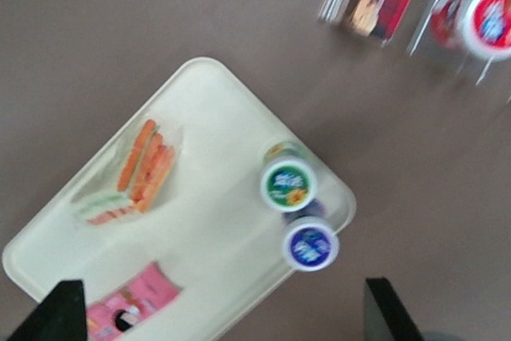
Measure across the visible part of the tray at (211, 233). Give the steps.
Physical span: about 26.8 cm
Edge pixels: (98, 153), (254, 305)
Span in pixels = sqrt((254 - 98)^2 + (305 - 153)^2) = 218 px
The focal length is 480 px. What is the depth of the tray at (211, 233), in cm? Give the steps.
Distance = focal length * physical span / span in pixels = 480 * 26.8 / 218 = 59.0 cm
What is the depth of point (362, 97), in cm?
53.8
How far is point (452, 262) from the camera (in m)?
0.576
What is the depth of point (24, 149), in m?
0.560
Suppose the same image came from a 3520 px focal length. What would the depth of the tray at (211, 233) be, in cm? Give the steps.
Distance = focal length * physical span / span in pixels = 3520 * 26.8 / 218 = 432.7 cm
